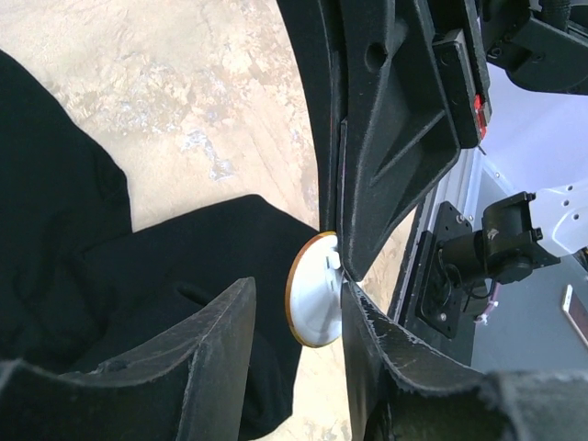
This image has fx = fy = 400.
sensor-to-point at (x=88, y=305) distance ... 273 mm.
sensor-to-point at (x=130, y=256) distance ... 297 mm.
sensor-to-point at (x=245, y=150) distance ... 416 mm.
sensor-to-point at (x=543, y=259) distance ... 424 mm.
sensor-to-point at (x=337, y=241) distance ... 149 mm.
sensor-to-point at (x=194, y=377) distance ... 72 mm.
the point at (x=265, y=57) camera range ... 480 mm.
